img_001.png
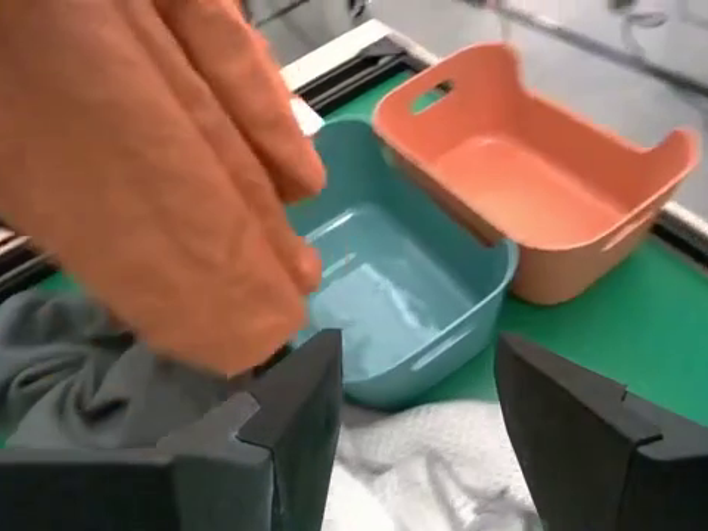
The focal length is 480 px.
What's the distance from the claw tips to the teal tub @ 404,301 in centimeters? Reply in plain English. From the fingertips, the distance to the teal tub @ 404,301 comes to 39.1 centimetres.
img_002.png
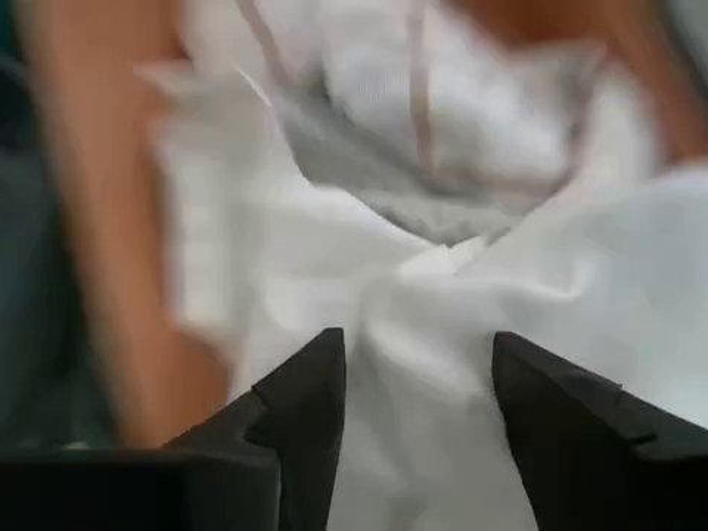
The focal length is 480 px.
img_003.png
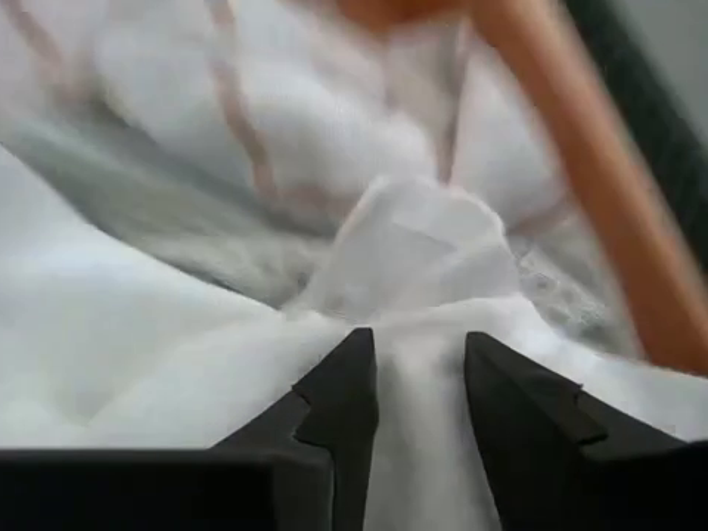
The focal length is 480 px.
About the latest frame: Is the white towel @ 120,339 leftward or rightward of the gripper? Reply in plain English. The lateral correction needed for the white towel @ 120,339 is to the left.
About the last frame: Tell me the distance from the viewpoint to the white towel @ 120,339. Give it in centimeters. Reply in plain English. The depth of the white towel @ 120,339 is 11.8 centimetres.
